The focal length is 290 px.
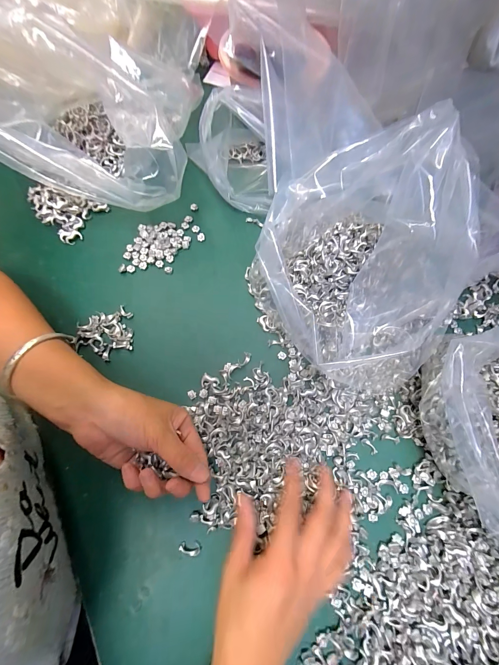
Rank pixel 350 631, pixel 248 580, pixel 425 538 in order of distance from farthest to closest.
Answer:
pixel 425 538 > pixel 350 631 > pixel 248 580

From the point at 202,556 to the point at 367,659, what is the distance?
0.159m

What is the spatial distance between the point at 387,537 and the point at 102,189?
0.460 metres

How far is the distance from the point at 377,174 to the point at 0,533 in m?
0.381

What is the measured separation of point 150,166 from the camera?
294 millimetres

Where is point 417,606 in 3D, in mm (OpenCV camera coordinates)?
(147, 239, 241)

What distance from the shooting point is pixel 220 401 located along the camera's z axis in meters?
0.313

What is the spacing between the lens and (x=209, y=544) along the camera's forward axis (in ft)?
0.879

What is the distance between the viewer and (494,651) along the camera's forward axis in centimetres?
21.7

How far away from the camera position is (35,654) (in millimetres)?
184

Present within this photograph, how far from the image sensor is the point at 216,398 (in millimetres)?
314

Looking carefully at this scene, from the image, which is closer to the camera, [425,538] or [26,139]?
[425,538]

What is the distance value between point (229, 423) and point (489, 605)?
0.882 feet

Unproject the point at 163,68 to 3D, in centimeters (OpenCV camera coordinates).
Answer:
(-12.4, -39.0, 44.3)

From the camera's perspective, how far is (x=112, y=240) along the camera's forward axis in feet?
1.263

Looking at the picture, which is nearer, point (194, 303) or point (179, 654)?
point (179, 654)

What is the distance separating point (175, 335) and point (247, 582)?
0.789 ft

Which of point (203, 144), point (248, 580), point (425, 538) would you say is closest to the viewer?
point (248, 580)

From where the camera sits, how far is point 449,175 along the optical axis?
0.702 feet

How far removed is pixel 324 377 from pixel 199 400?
14.0cm

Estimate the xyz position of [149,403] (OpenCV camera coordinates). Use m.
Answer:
(-0.084, 0.061, 0.248)

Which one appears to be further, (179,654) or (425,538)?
(425,538)

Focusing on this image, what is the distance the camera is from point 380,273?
1.039ft
